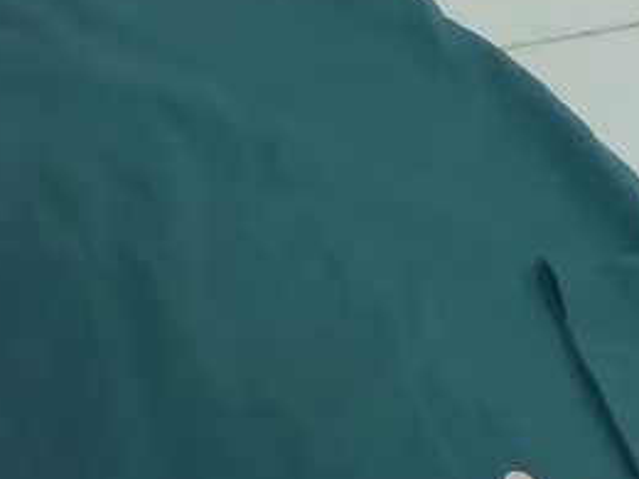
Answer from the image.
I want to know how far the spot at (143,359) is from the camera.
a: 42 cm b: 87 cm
a
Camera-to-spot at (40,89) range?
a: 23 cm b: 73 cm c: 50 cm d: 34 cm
c
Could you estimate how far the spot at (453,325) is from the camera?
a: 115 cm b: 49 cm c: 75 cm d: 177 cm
b
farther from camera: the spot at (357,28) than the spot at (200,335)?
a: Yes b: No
a
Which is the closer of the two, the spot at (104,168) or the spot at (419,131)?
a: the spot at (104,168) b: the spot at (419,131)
a
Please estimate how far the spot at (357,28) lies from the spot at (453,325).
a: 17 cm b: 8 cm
a
